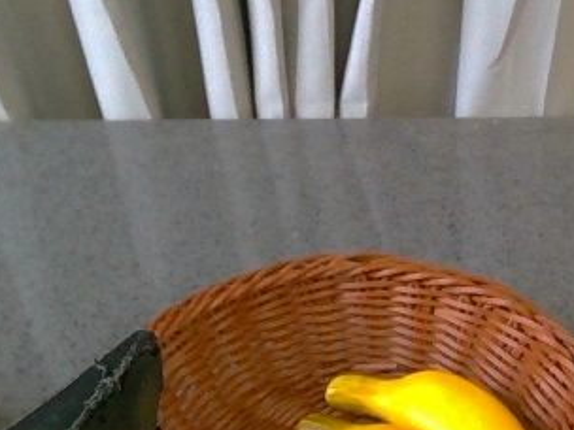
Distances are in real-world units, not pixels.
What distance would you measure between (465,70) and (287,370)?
0.322 meters

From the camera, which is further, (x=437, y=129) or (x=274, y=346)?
(x=437, y=129)

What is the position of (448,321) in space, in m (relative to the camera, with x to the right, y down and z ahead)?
(0.079, 0.052, 0.361)

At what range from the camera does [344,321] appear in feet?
1.249

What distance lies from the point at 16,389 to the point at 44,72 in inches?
14.33

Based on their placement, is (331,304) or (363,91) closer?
(331,304)

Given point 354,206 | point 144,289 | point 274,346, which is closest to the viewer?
point 274,346

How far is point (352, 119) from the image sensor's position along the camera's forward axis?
63.9 centimetres

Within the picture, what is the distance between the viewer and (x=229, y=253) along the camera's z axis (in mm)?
507

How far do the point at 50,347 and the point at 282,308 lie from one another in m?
0.154

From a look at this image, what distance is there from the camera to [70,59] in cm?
69.9

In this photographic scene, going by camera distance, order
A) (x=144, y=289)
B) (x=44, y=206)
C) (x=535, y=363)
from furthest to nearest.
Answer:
(x=44, y=206), (x=144, y=289), (x=535, y=363)

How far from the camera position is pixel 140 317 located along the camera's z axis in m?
0.466

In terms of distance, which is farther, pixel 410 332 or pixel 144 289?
pixel 144 289

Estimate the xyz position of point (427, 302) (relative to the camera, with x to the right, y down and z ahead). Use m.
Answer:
(0.069, 0.043, 0.364)

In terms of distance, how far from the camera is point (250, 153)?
2.002ft

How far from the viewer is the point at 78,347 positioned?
0.452 meters

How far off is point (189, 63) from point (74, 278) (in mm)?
241

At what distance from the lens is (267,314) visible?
37.7cm

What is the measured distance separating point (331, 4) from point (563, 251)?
263 mm

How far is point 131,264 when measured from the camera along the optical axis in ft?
1.675

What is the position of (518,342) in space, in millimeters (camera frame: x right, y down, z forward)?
(106, 59, 335)

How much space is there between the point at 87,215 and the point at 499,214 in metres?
0.291
